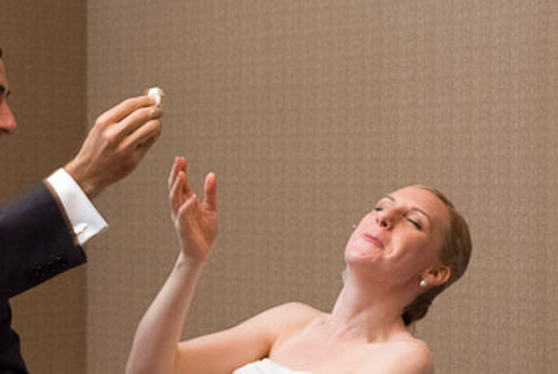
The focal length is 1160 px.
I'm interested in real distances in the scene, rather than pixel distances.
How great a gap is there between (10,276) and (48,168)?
218cm

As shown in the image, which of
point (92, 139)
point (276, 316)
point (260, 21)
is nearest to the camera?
point (92, 139)

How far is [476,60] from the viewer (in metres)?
3.17

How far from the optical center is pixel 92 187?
1974mm

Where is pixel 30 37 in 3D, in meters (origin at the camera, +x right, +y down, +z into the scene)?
(-0.86, -0.52, 4.01)

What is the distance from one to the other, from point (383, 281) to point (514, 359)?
94 cm

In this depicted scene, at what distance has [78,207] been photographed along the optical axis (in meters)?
1.95

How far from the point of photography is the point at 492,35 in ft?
10.3

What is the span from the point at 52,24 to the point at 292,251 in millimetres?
1251

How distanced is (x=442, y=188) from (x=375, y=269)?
3.38 feet

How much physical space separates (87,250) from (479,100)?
165 cm

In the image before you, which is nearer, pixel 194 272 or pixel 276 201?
pixel 194 272

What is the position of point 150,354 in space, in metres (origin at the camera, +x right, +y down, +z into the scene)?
(-0.25, 0.32, 2.24)

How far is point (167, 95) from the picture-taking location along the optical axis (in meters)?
3.95

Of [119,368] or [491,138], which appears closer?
[491,138]

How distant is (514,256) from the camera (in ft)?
10.1

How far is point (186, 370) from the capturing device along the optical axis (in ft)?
7.57

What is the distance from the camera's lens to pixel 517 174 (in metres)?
3.08

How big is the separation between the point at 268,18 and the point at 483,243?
1066 mm

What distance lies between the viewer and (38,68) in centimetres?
404

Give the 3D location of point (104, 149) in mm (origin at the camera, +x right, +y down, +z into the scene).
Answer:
(-298, -65, 1980)

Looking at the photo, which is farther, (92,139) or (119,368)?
(119,368)

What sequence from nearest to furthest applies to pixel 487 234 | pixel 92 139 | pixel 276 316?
1. pixel 92 139
2. pixel 276 316
3. pixel 487 234
